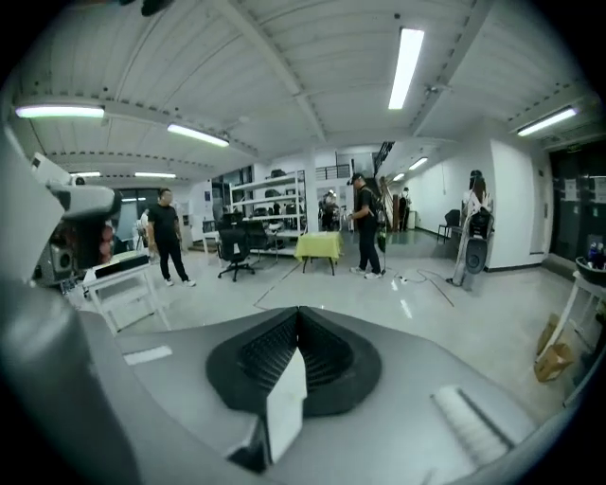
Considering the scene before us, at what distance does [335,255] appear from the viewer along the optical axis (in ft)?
7.506

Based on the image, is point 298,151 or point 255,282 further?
point 298,151

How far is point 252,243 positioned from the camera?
295.1cm

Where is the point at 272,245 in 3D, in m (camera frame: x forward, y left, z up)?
(3.362, 0.676, -0.154)

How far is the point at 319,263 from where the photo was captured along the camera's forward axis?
10.090 feet

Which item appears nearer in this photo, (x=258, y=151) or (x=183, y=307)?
(x=183, y=307)

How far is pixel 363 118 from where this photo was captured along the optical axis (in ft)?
7.568

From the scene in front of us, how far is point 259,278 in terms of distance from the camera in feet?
8.258

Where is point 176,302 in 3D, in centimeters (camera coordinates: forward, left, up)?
(168.9, 190.5, -97.4)

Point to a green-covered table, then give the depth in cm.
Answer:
[318,245], 239.9 cm

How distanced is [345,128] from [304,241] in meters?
2.775

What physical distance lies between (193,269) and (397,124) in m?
5.845

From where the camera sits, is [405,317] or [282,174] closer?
[405,317]

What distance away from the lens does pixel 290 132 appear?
2.937 metres

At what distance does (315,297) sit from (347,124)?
11.466 ft

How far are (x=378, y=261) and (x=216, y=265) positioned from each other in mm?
3587

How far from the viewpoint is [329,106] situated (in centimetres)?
201.4

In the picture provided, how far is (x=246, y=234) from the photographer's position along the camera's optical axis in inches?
106.79
